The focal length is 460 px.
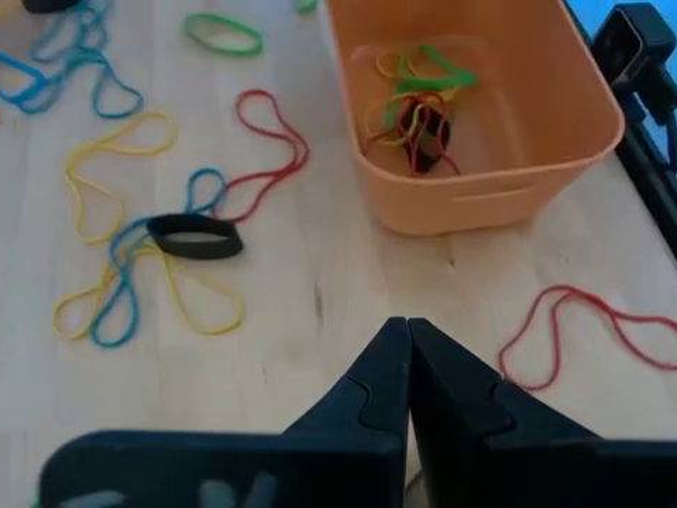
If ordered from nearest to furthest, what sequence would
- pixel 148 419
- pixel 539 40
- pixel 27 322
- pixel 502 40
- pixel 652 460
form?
pixel 652 460, pixel 148 419, pixel 27 322, pixel 539 40, pixel 502 40

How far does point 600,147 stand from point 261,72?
0.837 ft

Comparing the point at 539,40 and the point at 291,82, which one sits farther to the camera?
the point at 291,82

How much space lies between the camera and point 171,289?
0.286 m

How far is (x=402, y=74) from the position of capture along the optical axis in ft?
1.176

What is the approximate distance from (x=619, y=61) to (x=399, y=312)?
0.241 meters

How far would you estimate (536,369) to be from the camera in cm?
25.9

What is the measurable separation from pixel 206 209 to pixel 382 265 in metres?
0.125

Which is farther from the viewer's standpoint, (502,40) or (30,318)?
(502,40)

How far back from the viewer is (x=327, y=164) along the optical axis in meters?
0.327

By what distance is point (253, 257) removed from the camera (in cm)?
29.5

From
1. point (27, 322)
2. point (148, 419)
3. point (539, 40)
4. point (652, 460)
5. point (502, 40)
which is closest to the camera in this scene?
point (652, 460)

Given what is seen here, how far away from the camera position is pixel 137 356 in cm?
26.8

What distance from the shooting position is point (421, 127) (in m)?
0.308

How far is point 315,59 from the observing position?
37.6 centimetres

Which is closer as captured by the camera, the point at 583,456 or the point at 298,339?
the point at 583,456

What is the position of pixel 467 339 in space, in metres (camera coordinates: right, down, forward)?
(0.076, 0.050, 0.267)

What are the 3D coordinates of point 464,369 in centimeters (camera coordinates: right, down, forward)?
(2.1, 1.9, 7.6)

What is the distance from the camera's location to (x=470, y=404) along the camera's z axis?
0.064 meters

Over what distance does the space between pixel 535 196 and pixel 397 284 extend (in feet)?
0.312

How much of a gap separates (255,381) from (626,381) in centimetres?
21.2

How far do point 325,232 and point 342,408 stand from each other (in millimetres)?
242

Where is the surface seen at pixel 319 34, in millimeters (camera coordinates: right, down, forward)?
(-16, -187, 390)
